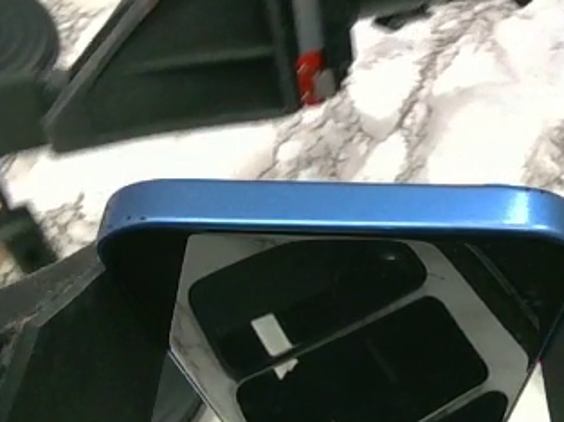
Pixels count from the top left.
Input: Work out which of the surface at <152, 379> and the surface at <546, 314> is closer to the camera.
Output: The surface at <546, 314>
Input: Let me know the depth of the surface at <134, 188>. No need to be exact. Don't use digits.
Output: Ten centimetres
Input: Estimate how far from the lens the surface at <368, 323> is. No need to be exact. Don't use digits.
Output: Twelve centimetres
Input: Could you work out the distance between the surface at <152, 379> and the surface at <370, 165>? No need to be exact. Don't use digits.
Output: Thirty-seven centimetres
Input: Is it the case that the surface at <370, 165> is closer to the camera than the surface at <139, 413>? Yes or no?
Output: No
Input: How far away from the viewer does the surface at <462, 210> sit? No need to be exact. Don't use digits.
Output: Nine centimetres
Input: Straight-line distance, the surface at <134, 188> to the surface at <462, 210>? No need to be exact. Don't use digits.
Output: Five centimetres
